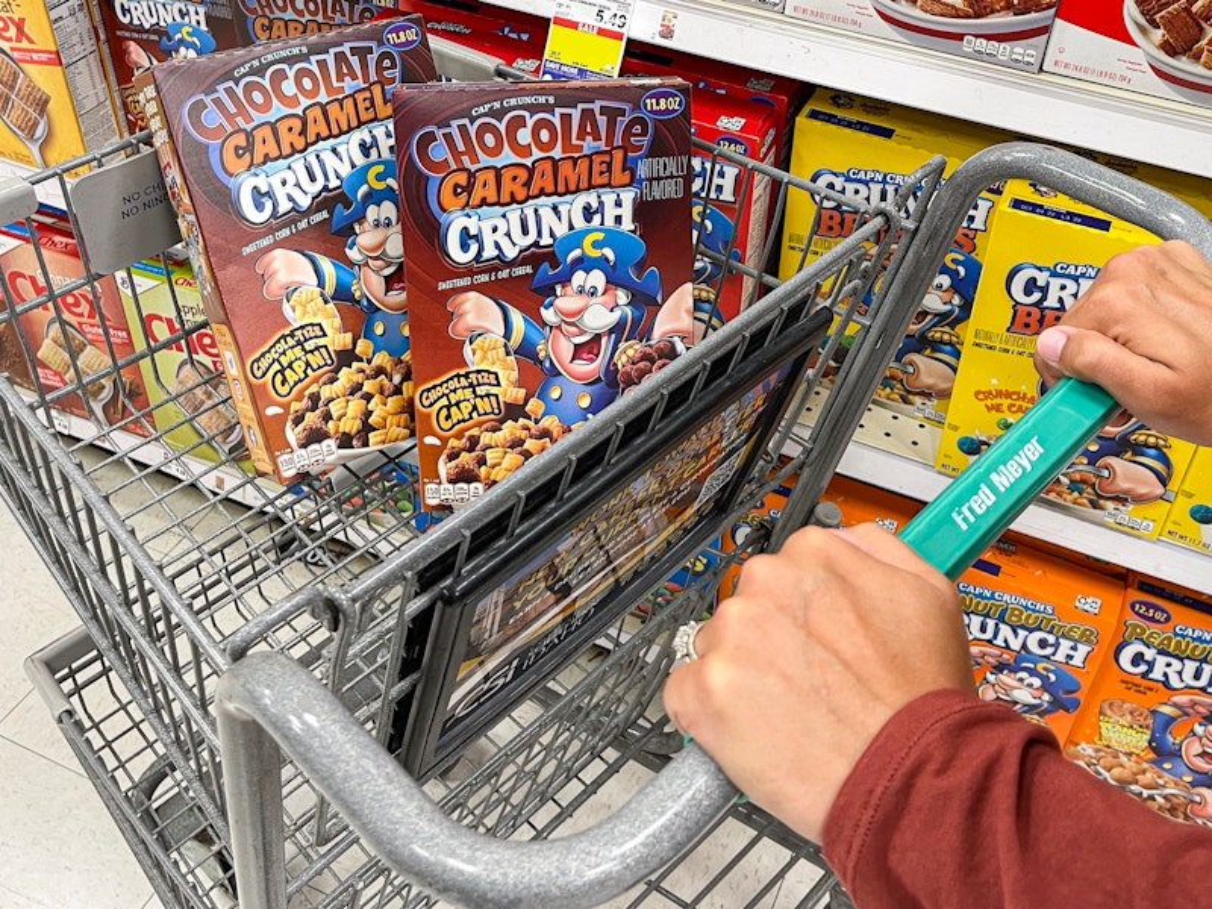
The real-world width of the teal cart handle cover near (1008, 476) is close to 3.7 cm.
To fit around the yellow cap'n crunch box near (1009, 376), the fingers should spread 19.5 cm.
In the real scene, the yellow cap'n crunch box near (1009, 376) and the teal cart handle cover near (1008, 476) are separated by 42.6 cm, point to point.
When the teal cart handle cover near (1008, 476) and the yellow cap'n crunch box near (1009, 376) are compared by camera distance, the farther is the yellow cap'n crunch box.
